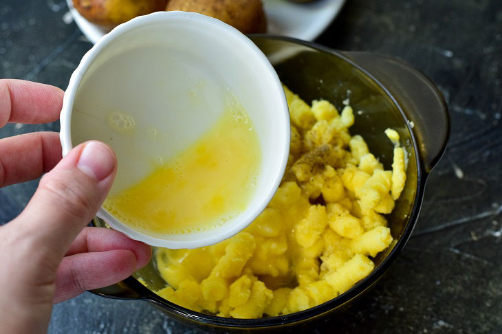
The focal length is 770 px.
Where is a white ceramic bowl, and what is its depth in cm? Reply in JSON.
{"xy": [166, 90], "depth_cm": 32.8}
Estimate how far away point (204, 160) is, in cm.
33.2
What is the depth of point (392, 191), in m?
0.367
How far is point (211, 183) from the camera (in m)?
0.330
